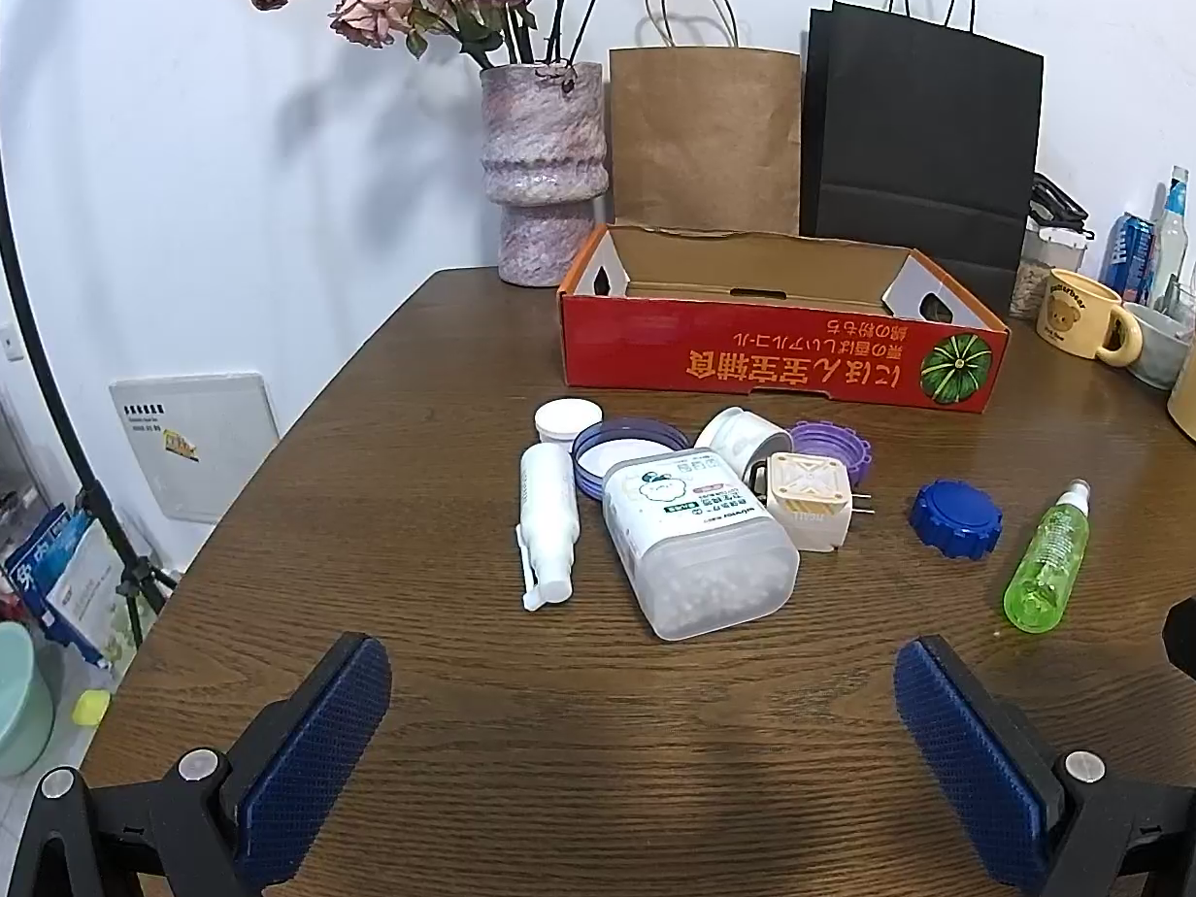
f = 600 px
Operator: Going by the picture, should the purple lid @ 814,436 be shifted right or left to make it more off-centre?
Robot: Right
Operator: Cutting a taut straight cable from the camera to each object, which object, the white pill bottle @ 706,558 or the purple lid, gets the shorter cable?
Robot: The white pill bottle
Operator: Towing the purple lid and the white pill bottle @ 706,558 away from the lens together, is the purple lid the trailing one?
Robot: No
